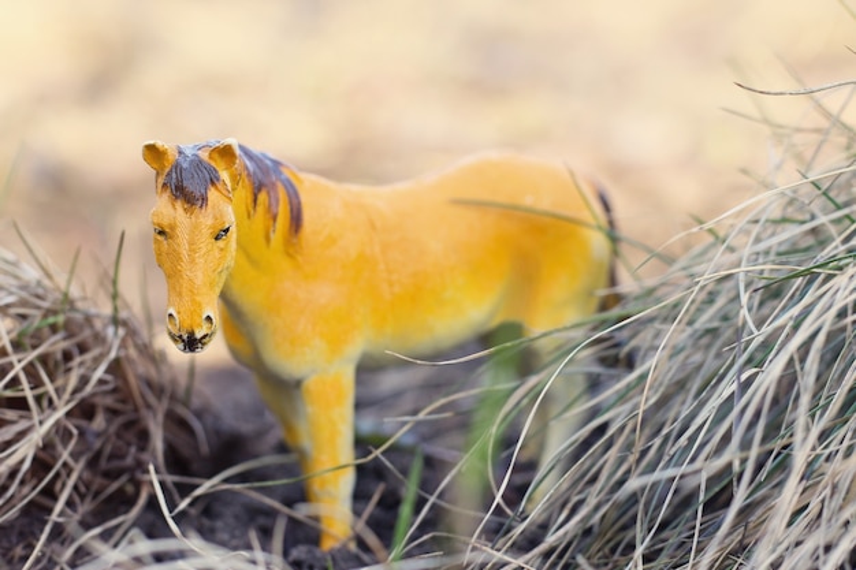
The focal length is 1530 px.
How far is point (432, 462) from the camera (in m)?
0.38
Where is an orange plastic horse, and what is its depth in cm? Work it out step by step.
Location: (364, 279)
Edges: (167, 287), (610, 263)
Apparent span = √((610 - 167)² + (287 - 263)²) = 444 px
True span ≈ 9.5 cm
Distance = focal length × true span / apparent span = 1530 × 9.5 / 444 = 32.7 cm
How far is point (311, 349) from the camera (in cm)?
31.7
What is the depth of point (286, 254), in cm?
31.5
